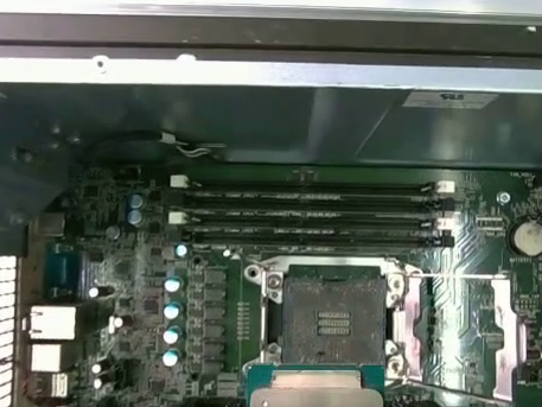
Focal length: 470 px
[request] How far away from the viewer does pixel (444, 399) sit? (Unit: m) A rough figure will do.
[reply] Roughly 0.26 metres.
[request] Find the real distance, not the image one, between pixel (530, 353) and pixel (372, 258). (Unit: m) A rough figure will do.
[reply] Roughly 0.10 metres.
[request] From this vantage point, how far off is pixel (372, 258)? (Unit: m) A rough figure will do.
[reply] Roughly 0.27 metres.
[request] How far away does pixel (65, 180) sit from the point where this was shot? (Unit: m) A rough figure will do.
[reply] Roughly 0.24 metres.
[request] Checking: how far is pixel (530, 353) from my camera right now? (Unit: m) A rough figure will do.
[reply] Roughly 0.25 metres.
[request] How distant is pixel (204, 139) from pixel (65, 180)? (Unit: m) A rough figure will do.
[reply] Roughly 0.07 metres.
